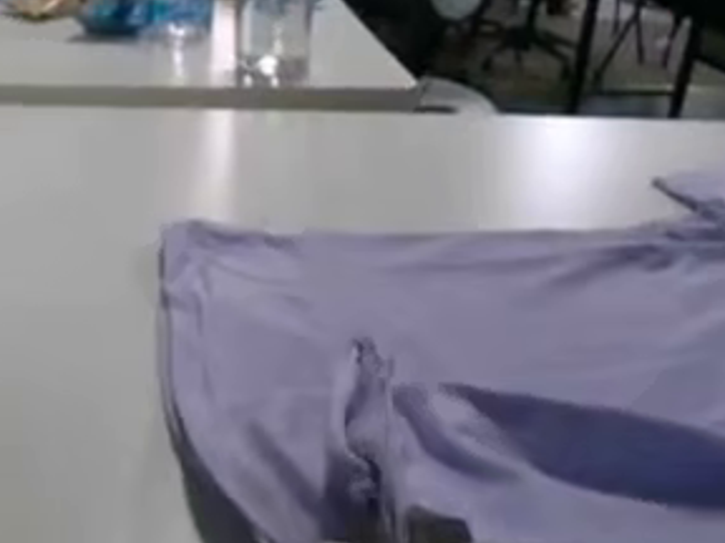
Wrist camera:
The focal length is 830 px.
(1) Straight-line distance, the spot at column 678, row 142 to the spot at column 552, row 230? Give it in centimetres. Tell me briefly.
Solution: Roughly 23.9 cm.
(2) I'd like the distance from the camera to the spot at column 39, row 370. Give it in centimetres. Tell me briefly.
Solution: Depth: 35.0 cm.
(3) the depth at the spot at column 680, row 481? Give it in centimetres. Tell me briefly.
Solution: Roughly 28.8 cm.
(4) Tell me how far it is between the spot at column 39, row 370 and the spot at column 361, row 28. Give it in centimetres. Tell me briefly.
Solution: About 66.0 cm apart.
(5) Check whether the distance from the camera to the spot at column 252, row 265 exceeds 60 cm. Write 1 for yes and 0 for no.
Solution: 0
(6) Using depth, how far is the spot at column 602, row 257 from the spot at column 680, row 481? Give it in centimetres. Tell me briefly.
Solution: About 17.3 cm.
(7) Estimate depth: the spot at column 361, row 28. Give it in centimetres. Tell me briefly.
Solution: About 91.8 cm from the camera.
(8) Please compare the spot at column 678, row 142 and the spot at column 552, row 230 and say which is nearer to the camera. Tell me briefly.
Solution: The spot at column 552, row 230 is closest.
